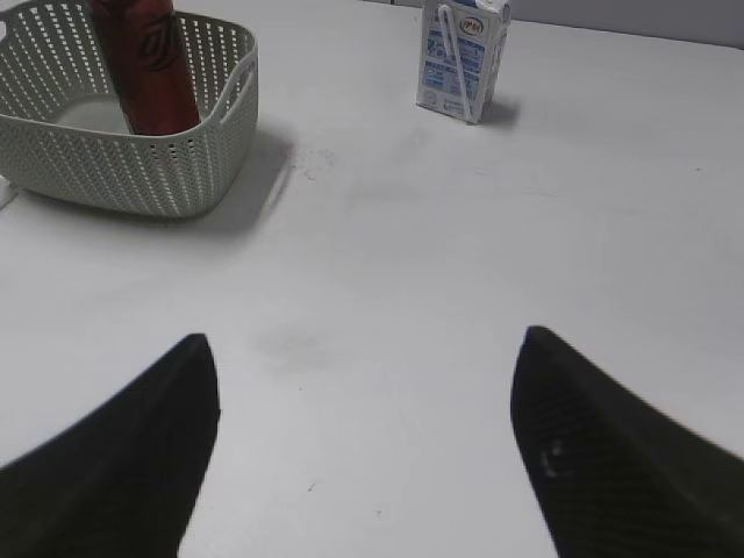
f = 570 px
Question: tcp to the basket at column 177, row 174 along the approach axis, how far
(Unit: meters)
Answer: 0.272 meters

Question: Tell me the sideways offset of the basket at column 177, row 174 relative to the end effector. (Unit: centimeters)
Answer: left: 12.2 centimeters

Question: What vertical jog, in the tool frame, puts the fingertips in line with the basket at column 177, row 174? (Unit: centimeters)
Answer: down: 3.4 centimeters

